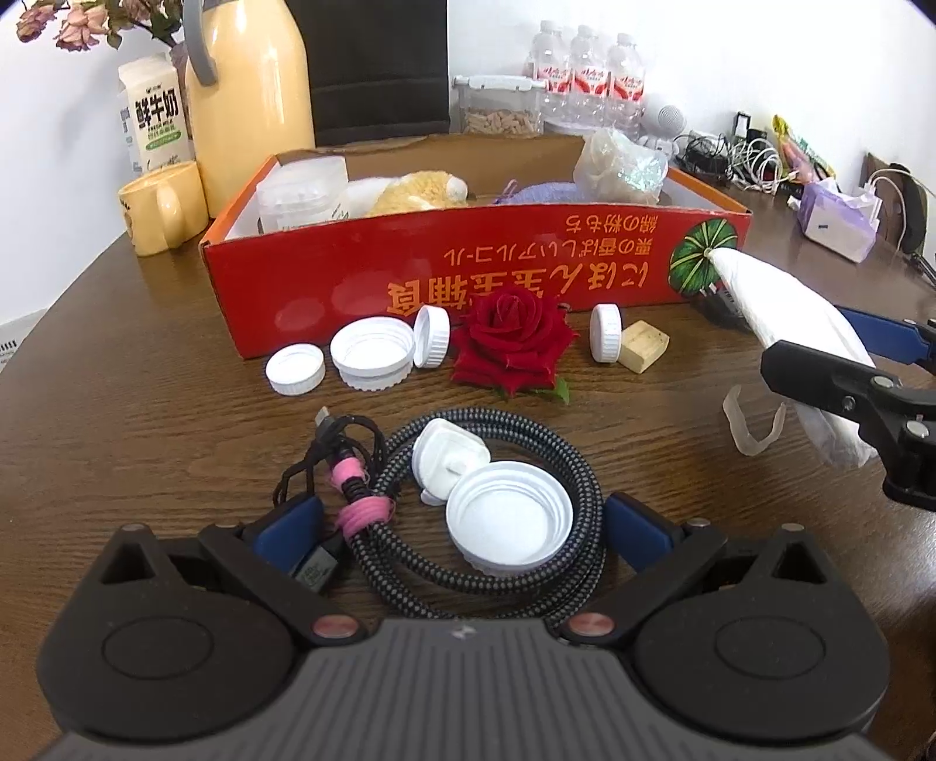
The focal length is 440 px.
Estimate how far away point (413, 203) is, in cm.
24.6
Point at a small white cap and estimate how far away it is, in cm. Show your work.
Position in the image: (448, 457)
Edge pixels: (416, 480), (470, 432)
Size in pixels = sqrt((470 - 416)**2 + (480 - 432)**2) = 72 px
True size ~ 2.6 cm
Distance = focal length * true size / size in pixels = 440 * 2.6 / 72 = 15.9 cm
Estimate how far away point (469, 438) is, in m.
0.156
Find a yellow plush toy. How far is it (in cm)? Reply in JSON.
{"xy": [419, 191], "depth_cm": 26.3}
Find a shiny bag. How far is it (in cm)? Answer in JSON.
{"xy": [620, 164], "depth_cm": 23.6}
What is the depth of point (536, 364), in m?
0.187
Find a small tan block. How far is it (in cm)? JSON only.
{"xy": [644, 347], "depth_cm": 21.1}
